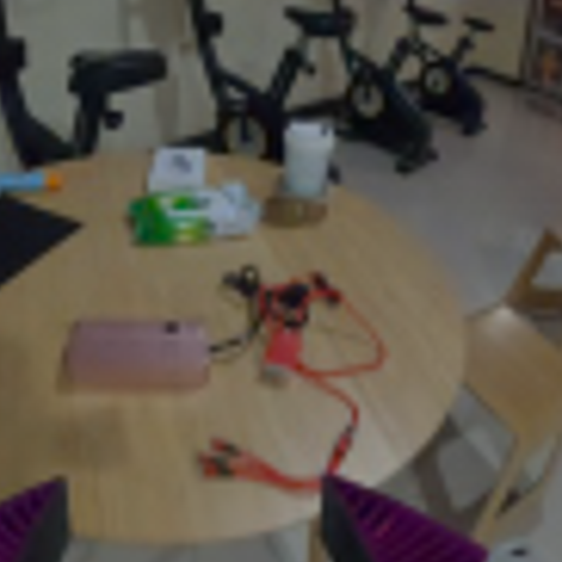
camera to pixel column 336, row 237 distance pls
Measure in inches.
About 36.6 in
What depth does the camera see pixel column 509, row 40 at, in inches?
About 258.1 in
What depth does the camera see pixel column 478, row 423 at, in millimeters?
About 1678 mm
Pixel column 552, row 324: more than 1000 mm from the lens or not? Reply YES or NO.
YES
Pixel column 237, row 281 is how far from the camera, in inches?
About 30.2 in
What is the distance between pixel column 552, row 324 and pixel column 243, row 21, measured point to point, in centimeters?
About 242.9 cm
